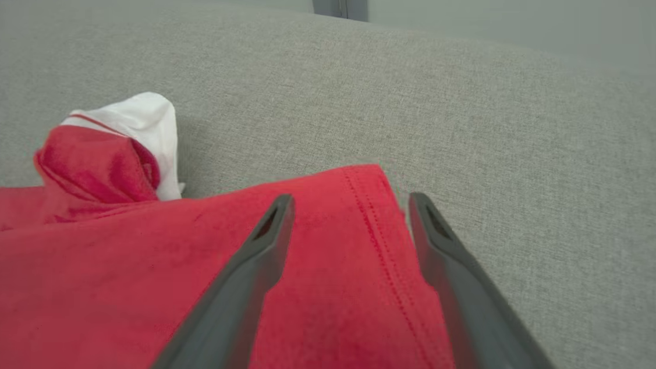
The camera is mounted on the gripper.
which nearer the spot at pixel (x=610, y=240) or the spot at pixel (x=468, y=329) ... The spot at pixel (x=468, y=329)
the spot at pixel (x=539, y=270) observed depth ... 15.2 cm
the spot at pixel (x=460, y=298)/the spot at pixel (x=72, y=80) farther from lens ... The spot at pixel (x=72, y=80)
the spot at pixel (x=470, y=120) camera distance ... 19.8 cm
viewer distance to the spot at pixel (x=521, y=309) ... 14.5 cm
